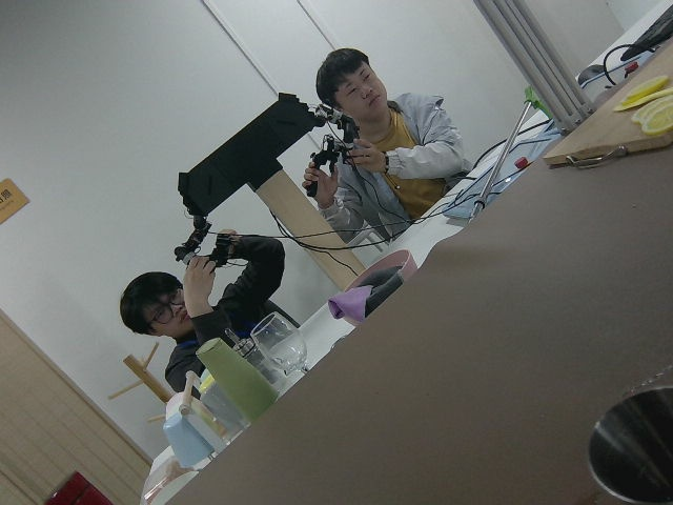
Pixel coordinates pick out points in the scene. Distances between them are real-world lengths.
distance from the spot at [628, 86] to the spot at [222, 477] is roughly 88.3 cm
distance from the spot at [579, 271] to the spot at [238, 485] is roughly 48.8 cm
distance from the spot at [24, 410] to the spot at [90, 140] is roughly 128.9 cm
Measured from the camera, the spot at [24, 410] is 179.4 cm away.
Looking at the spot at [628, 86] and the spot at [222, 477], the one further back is the spot at [628, 86].
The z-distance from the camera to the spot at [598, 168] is 66.2 cm.
